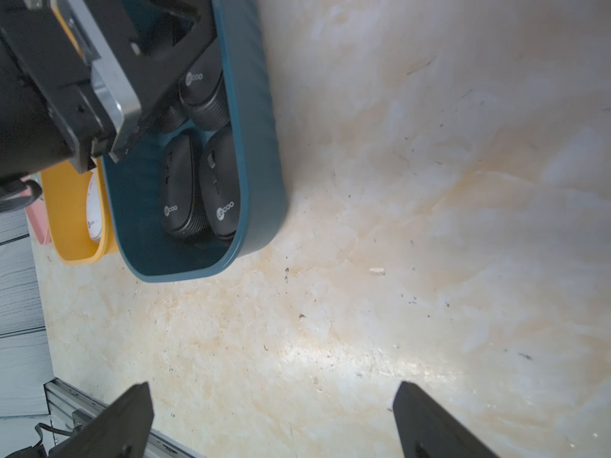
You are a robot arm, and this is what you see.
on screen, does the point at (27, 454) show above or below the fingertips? below
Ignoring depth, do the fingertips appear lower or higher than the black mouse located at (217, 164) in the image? lower
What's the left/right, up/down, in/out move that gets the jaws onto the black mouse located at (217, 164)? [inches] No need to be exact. left by 2 / up by 2 / forward by 5
